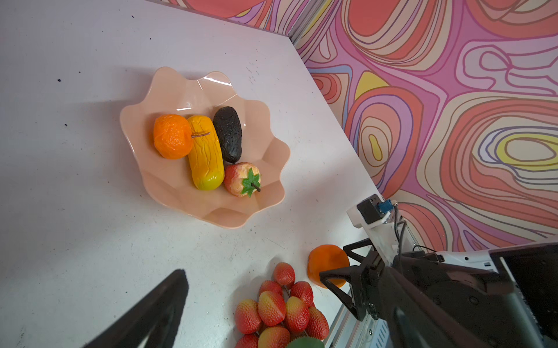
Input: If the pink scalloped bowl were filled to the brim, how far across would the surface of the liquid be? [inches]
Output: approx. 9.4 in
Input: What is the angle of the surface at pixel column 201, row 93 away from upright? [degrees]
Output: approx. 44 deg
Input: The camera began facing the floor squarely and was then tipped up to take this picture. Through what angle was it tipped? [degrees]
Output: approx. 44 deg
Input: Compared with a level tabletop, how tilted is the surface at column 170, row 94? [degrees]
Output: approx. 47 deg
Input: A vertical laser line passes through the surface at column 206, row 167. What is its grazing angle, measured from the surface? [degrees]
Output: approx. 64 deg
